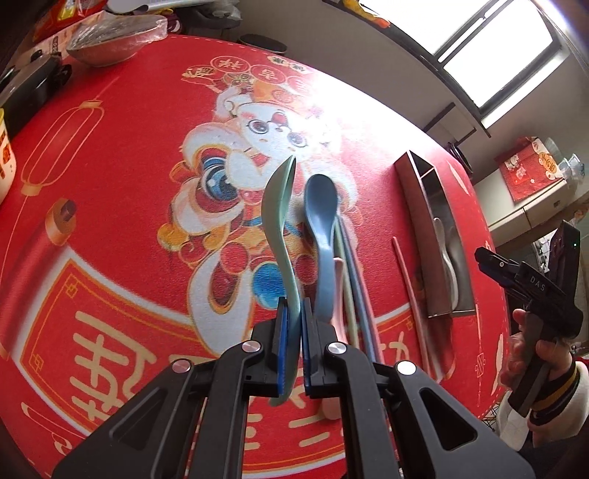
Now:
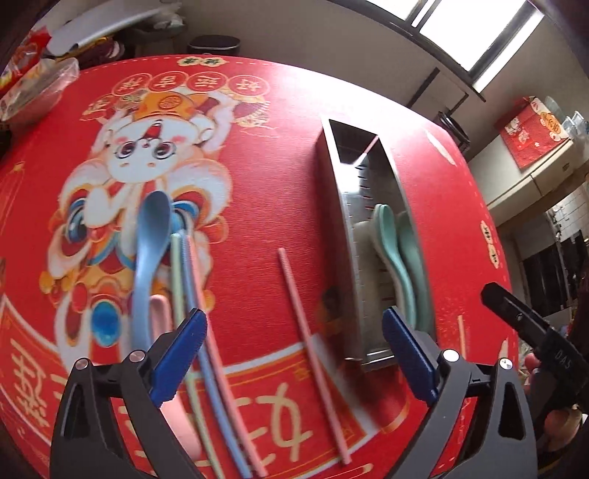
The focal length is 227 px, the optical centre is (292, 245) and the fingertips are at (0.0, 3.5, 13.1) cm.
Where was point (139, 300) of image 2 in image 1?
[327, 261]
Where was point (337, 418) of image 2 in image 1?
[425, 361]
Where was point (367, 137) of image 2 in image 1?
[427, 167]
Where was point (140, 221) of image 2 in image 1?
[308, 196]
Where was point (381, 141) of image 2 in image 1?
[436, 171]
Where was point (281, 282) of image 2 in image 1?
[395, 260]
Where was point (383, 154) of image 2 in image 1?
[438, 183]
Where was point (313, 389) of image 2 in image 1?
[415, 337]
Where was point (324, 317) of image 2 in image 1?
[416, 287]
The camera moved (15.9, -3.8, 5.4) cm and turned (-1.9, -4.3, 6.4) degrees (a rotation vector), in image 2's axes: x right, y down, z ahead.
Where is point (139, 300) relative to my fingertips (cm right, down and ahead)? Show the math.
Match in image 1: (327, 261)
Lens distortion: too large to triangulate
Estimated depth ~ 13.8 cm
Right of the camera ~ -11.4 cm
Down from the camera ~ 4.1 cm
From the fingertips = (right, down, depth) - fingertips = (-11.4, 4.1, 13.8) - (0.0, 3.5, 13.1) = (-11.4, 0.6, 0.7) cm
Between the fingers? no
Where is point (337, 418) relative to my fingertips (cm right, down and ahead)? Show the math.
Match in image 1: (425, 361)
Lens distortion: too large to triangulate
Estimated depth ~ 16.0 cm
Right of the camera ~ 4.1 cm
Down from the camera ~ 15.7 cm
From the fingertips = (right, down, depth) - fingertips = (4.1, 15.7, 16.0) - (0.0, 3.5, 13.1) = (4.1, 12.2, 2.9) cm
Between the fingers? no
